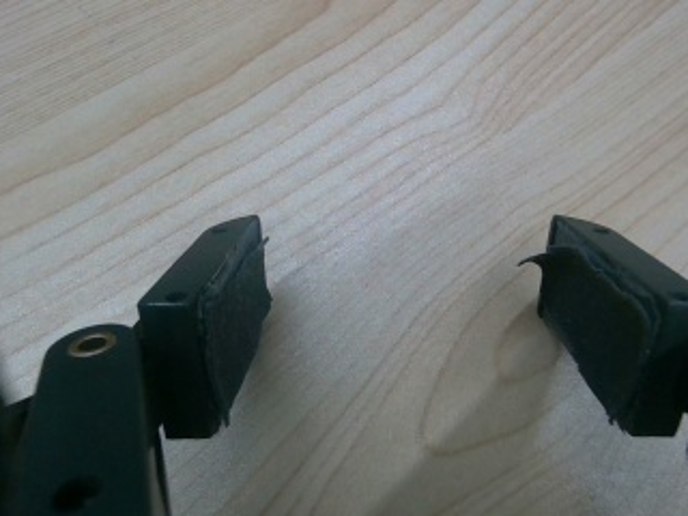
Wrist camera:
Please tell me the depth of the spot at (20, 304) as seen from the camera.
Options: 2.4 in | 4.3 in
4.3 in
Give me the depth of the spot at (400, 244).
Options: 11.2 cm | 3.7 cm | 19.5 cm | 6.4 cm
11.2 cm
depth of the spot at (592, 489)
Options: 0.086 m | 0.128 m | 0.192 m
0.086 m
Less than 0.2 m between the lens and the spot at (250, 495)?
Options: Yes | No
Yes
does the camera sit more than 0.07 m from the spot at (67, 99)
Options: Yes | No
Yes
